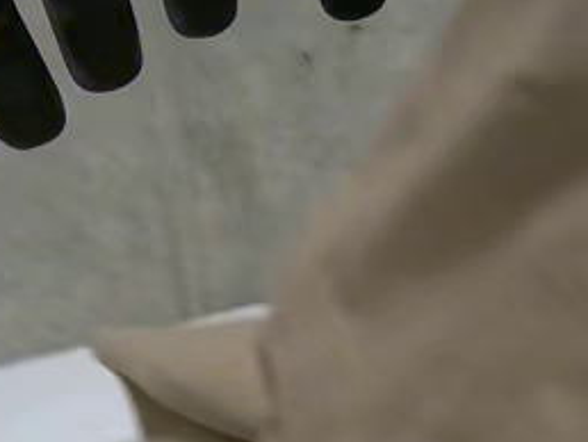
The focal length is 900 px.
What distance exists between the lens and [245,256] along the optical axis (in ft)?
1.962

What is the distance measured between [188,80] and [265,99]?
5.1 cm

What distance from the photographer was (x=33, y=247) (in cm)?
54.5

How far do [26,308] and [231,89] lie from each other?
184mm

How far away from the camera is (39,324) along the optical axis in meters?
0.551

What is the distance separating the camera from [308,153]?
0.606 meters

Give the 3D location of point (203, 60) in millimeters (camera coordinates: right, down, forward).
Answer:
(-53, -96, 571)

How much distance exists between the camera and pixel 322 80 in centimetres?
60.4

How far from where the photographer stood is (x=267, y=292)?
606mm

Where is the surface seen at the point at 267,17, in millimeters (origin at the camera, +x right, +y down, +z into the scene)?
(-15, -125, 584)

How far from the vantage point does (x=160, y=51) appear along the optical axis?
1.838 feet

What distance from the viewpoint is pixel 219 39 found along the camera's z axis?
1.878 ft

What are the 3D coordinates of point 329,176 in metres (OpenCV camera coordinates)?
(0.025, -0.029, 0.613)

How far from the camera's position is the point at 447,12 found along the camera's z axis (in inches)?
24.92
